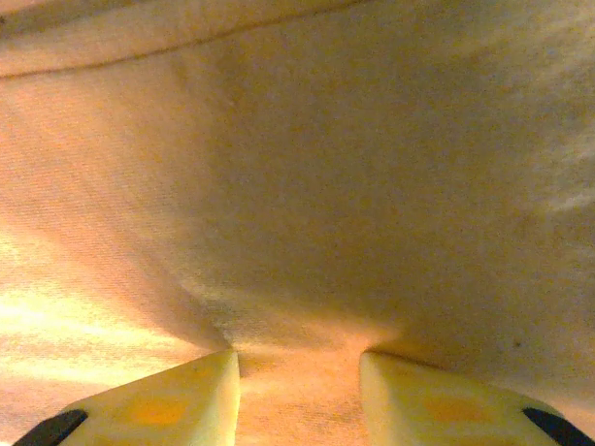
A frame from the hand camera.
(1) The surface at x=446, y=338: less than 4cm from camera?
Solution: No
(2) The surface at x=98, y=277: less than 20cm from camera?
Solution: Yes
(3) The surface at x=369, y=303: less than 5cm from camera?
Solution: No
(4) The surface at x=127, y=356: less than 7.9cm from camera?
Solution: No
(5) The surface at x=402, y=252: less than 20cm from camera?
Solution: Yes
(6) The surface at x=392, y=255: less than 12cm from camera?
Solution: Yes
